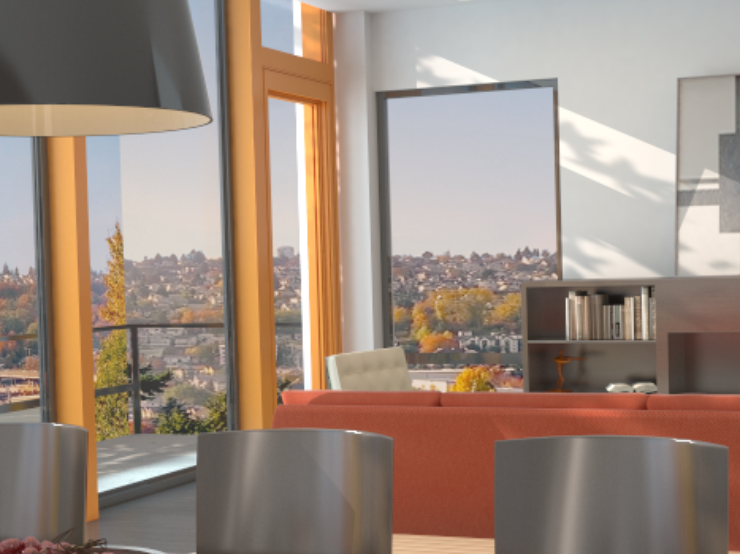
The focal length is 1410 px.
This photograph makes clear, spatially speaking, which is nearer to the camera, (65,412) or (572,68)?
(65,412)

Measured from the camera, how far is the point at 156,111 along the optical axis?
2.72 m

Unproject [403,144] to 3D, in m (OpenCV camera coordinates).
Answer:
(0.25, -0.98, 10.39)

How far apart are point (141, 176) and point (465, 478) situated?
3.92m

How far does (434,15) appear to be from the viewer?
10181mm

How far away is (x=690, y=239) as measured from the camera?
9150 millimetres

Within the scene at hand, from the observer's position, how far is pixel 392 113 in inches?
410

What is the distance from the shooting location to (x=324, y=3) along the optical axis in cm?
995

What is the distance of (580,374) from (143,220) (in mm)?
3243

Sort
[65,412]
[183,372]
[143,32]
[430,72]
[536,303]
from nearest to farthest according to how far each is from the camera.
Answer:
1. [143,32]
2. [65,412]
3. [183,372]
4. [536,303]
5. [430,72]

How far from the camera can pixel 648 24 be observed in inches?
376

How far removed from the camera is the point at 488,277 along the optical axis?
1014 centimetres

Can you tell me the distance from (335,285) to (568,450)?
741 centimetres

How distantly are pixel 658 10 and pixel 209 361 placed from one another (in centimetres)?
384

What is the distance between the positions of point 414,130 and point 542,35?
119cm

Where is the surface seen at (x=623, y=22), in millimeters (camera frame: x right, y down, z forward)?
(1743, -1748, 9627)

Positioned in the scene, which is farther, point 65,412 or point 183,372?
point 183,372

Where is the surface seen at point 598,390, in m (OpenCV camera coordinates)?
(1.55, 0.77, 9.45)

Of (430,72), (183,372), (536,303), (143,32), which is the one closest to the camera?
(143,32)

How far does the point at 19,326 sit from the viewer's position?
7262 mm

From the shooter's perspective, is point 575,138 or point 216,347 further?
point 575,138

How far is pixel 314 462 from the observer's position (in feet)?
10.3

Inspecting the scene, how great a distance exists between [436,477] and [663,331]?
13.6 feet
